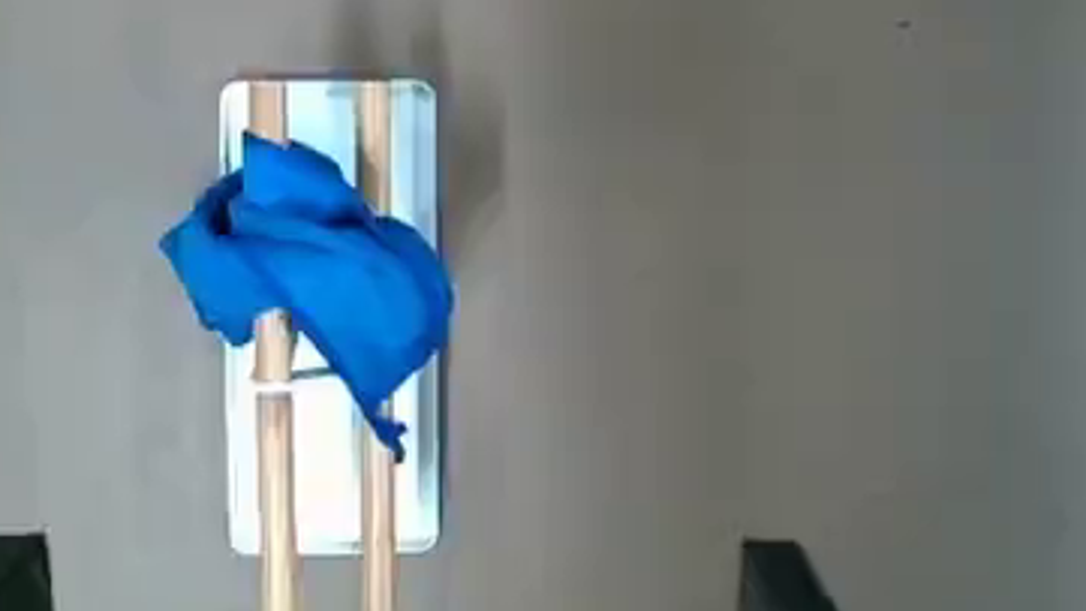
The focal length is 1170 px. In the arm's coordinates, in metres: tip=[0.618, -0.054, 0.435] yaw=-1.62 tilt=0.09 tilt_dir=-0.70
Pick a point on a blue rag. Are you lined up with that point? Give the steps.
Blue rag: pixel (311, 272)
Spot straight below the gripper: (415, 262)
Gap right in the picture ≈ -0.039 m
Gap up in the picture ≈ 0.000 m
Picture right, in the arm's axes = (cos(yaw), sin(yaw)) = (cos(-1.62), sin(-1.62)) = (-0.049, -0.999)
Picture up, in the arm's axes = (-sin(yaw), cos(yaw)) = (0.999, -0.049)
Move = gap right · picture right + gap up · picture up = -0.039 · (-0.049, -0.999) + 0.000 · (0.999, -0.049) = (0.002, 0.039) m
New position = tip + move = (0.618, -0.054) + (0.002, 0.039) = (0.620, -0.015) m
Distance to move = √(0.002² + 0.039²) = 0.039 m
Lined up (within 0.02 m)? 0.039 ≥ 0.02, so no
